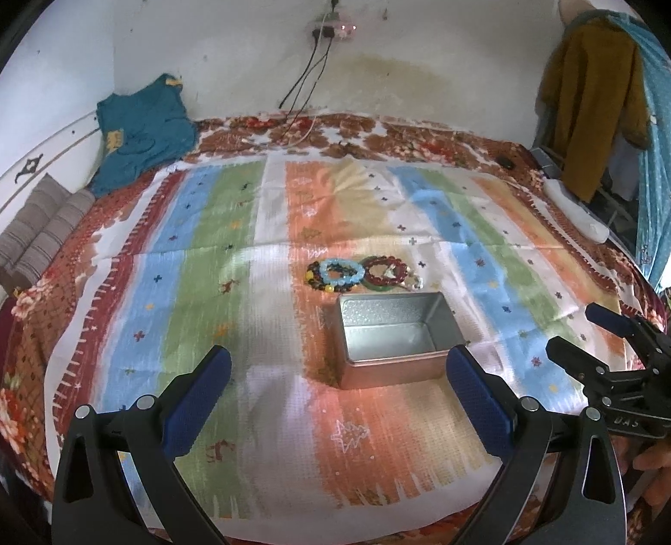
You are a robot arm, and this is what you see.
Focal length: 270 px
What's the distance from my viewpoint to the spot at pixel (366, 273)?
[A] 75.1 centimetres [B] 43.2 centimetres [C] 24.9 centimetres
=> B
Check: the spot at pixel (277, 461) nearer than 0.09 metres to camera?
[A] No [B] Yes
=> A
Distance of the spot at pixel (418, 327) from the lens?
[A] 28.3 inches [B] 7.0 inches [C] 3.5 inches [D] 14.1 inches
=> D
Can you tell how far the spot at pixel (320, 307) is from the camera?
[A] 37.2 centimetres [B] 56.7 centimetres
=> A
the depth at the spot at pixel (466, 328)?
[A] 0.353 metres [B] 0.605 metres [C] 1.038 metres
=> A
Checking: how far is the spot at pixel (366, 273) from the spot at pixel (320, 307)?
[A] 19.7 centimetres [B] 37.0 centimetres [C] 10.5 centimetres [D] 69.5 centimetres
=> C
